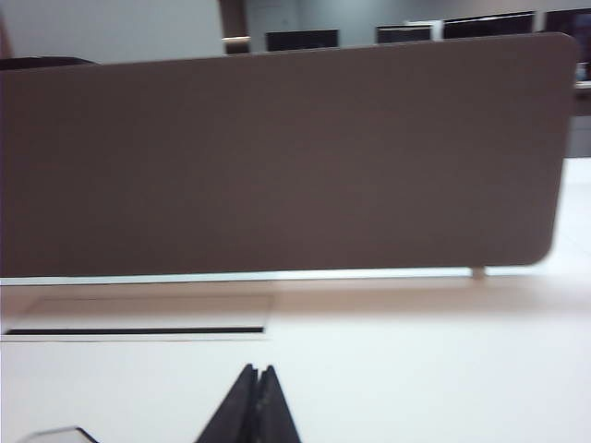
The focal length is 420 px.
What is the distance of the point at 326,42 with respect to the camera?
3433 mm

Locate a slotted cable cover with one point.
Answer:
[139,317]

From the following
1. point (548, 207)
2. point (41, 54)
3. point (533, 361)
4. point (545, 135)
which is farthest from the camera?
point (41, 54)

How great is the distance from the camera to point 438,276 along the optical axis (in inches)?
26.73

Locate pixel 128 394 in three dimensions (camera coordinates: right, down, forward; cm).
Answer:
(-19.2, 19.5, 47.1)

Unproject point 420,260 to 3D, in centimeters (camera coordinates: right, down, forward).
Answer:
(18.3, 6.2, 64.1)

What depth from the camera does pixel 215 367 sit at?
50.5cm

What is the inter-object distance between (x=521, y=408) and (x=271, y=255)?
0.381 m

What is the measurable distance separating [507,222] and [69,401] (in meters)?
0.601

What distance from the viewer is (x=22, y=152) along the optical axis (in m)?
0.616

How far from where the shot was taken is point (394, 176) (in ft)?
1.925

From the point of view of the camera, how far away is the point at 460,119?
0.547 m

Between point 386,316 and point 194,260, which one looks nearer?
point 386,316

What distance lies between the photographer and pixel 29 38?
5.727 ft

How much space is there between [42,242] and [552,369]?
74.1 cm

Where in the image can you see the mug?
[50, 434]

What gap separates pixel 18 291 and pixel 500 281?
30.99 inches

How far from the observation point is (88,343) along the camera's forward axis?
0.563m

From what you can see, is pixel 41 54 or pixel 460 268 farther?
pixel 41 54
